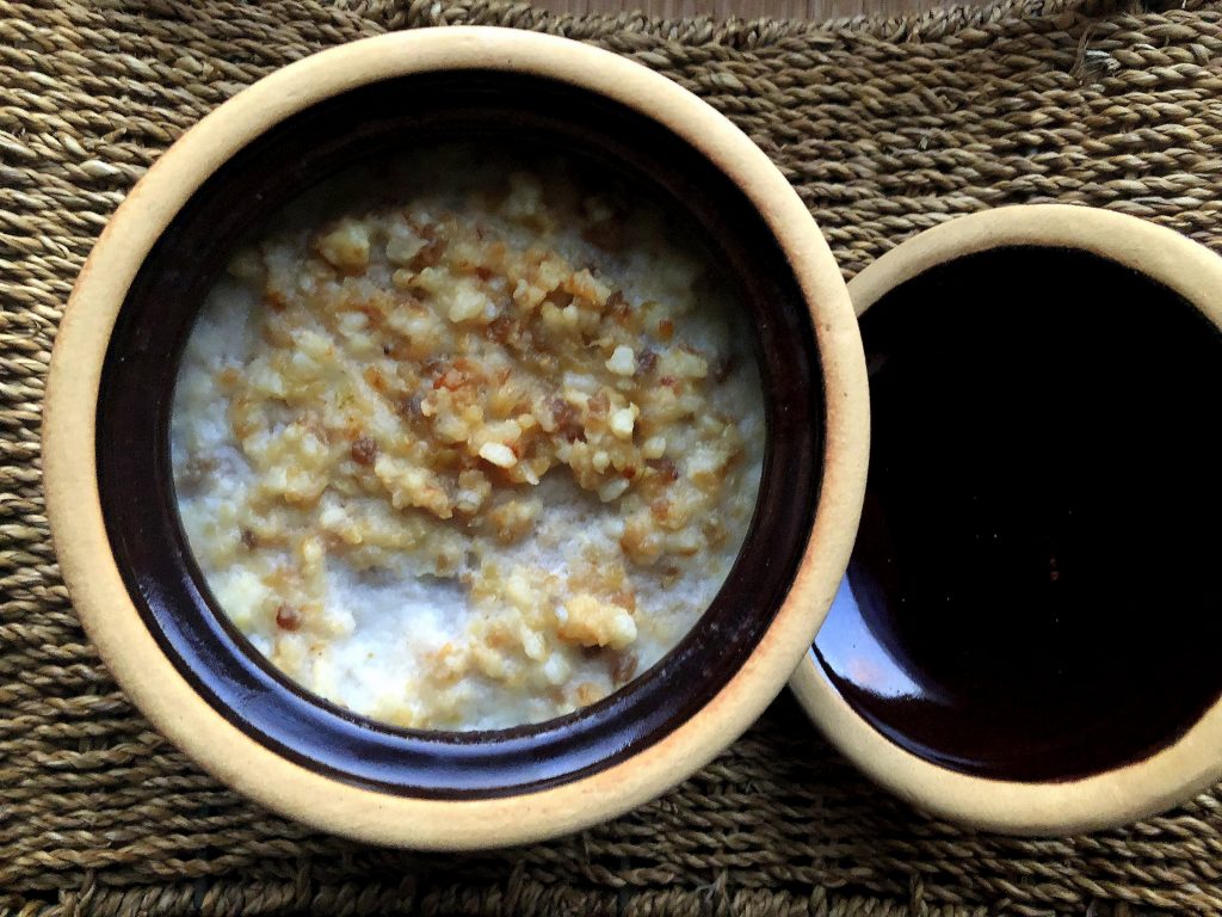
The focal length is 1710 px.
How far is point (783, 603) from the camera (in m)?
0.28
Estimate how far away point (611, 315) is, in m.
0.29
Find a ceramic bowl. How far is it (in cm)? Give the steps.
Pixel: (142, 511)
Opposite edges: (123, 689), (783, 182)
Size in the image = √((783 - 123)² + (689 - 182)²) = 832 px
Real size ≈ 13.5 cm
Depth = focal length × real size / size in the image = 1710 × 13.5 / 832 = 27.7 cm
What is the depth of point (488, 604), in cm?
29.4
